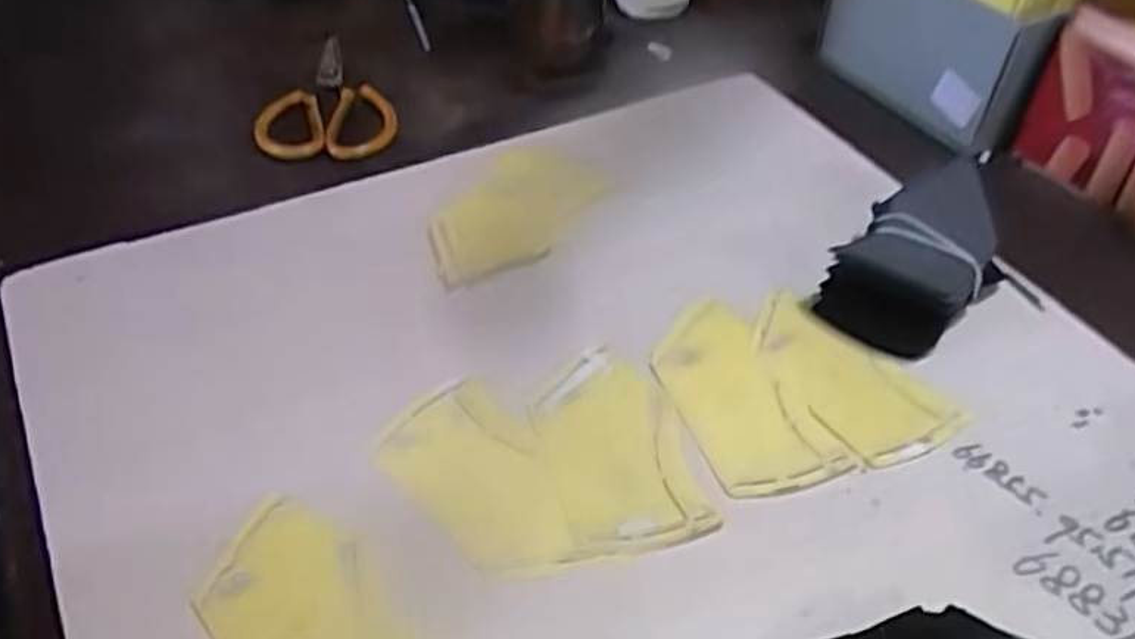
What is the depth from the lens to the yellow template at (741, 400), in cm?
48.8
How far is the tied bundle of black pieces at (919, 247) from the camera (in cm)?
54.4
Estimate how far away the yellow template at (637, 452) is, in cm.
46.6
